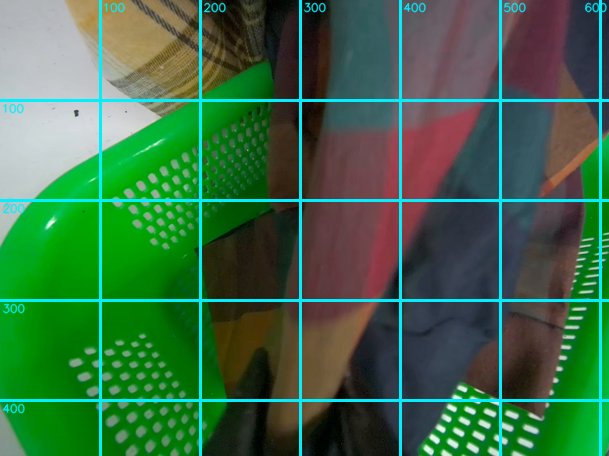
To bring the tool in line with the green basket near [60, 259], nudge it left.
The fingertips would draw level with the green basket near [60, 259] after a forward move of 45mm.
